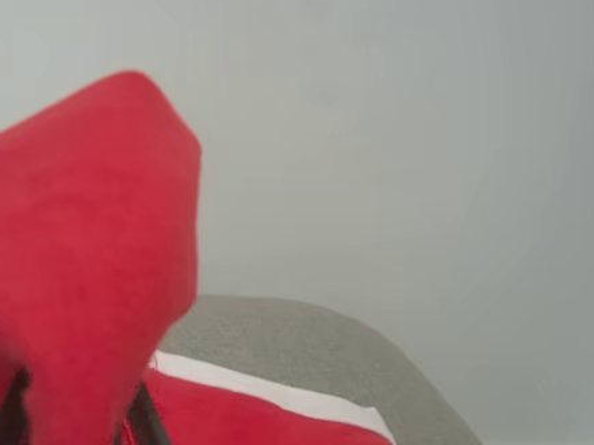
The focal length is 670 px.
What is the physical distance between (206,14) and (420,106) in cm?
19.9

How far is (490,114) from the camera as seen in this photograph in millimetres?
635

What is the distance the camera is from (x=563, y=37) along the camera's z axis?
2.049 ft

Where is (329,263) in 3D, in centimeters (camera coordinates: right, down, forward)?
(2.8, 3.9, 65.9)

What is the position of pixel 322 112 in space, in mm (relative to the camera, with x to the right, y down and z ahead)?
(17, -87, 581)

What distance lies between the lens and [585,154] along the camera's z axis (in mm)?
693

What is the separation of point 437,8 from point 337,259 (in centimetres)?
22.2

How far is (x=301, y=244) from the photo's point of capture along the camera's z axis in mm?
637

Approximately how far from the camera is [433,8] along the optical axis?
572 mm

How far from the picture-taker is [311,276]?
0.658 metres

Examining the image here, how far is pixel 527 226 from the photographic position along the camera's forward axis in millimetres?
714

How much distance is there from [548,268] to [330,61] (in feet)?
1.105

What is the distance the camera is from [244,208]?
600 millimetres

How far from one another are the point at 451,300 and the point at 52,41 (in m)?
0.466

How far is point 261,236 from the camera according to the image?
618 mm

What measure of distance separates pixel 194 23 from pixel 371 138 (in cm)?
18.4

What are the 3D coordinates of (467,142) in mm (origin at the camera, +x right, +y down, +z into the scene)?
(138, -65, 643)
